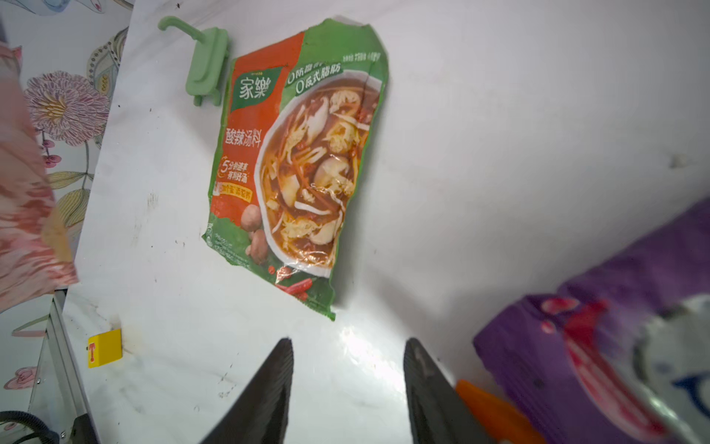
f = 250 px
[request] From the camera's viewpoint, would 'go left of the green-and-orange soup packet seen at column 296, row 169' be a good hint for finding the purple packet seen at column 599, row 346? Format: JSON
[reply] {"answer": "no"}
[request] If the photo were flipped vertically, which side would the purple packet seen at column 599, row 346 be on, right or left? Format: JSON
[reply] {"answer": "right"}
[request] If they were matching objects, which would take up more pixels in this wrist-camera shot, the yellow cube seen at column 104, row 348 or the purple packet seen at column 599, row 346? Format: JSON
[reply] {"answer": "the purple packet"}
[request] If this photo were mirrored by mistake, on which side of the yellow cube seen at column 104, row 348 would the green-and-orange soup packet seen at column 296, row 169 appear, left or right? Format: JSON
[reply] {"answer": "left"}
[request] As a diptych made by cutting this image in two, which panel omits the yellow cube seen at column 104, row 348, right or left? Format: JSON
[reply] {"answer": "right"}
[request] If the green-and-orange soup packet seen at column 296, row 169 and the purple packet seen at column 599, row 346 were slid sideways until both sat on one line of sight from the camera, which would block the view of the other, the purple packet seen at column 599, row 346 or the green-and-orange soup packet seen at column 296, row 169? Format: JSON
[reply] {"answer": "the purple packet"}
